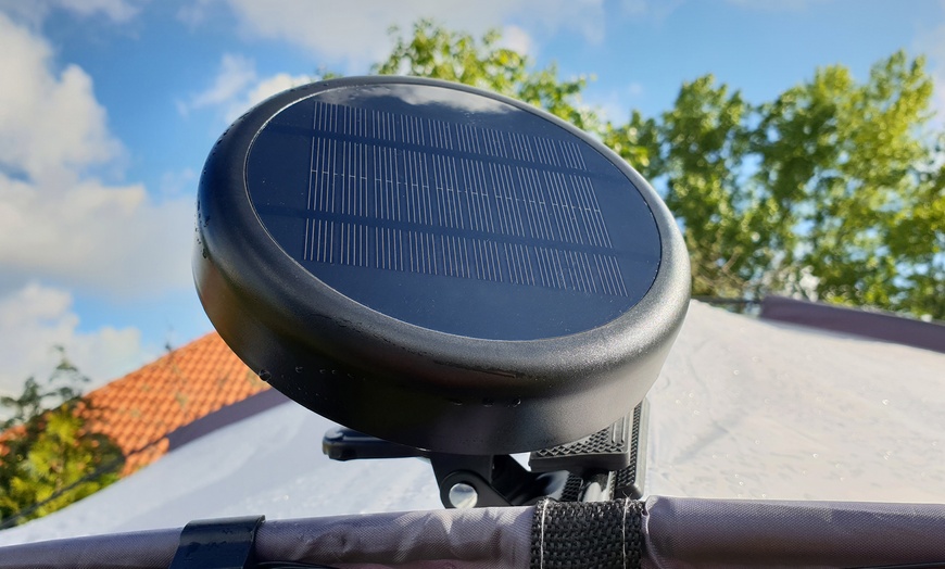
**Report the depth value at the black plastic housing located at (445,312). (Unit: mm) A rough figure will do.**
about 325 mm

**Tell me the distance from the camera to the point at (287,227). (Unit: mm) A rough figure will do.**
about 335 mm

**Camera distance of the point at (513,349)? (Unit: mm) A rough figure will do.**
about 317 mm

